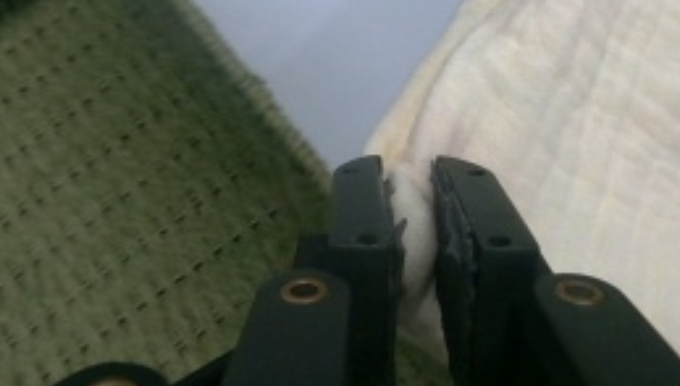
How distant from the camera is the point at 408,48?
0.297 meters

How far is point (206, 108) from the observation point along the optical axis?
0.950 feet

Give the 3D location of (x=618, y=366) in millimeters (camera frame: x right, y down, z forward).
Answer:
(30, 19, 59)

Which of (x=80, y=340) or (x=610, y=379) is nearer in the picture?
(x=610, y=379)

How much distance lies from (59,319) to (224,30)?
0.163 meters

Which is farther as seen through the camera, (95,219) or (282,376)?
(95,219)

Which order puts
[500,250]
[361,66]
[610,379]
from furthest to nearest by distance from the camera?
1. [361,66]
2. [500,250]
3. [610,379]

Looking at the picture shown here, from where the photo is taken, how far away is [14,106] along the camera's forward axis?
0.975ft

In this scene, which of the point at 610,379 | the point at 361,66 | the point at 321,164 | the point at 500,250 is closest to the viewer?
the point at 610,379

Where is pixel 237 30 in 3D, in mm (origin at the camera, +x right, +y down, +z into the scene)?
(-53, -85, 305)

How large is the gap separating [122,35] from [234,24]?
0.191ft

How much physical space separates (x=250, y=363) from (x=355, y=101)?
0.236 m

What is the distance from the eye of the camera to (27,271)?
0.892 ft

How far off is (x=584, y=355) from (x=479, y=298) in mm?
21

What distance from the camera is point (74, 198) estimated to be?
11.06 inches

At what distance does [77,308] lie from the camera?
0.266 m

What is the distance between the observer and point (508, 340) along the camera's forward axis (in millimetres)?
82

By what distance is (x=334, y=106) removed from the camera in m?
0.289

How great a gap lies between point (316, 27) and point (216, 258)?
0.427 ft

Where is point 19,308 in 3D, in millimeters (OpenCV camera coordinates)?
(-147, 53, 267)

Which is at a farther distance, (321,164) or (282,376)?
(321,164)

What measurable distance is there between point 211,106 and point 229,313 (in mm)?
103

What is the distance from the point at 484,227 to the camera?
3.39 inches
